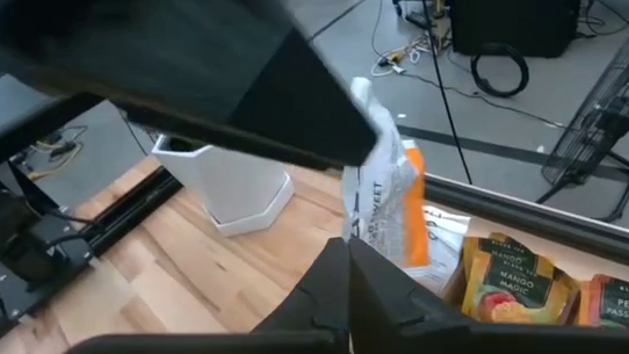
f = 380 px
The range from the camera to pixel (120, 166) is 106.1 inches.
Pixel (597, 41) appears at a camera distance of 77.5 inches.
The distance from the camera to pixel (627, 28) exceeds that to pixel (294, 225) by 58.2 inches.
The range from the camera to pixel (229, 19) is 3.5 inches.
The photo places pixel (280, 124) at a depth of 3.7 inches.
Pixel (395, 281) lies at roughly 3.0 inches from the camera.
Going straight from pixel (597, 41) to pixel (395, 281) covers 97.9 inches.
